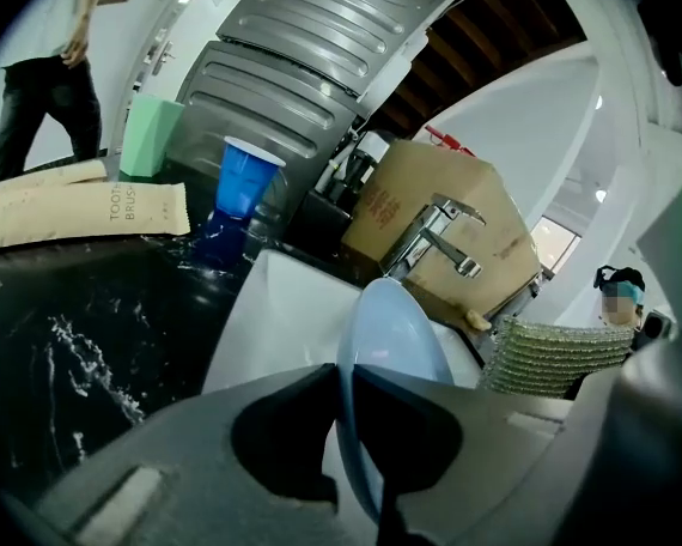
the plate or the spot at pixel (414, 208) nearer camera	the plate
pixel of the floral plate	no floral plate in view
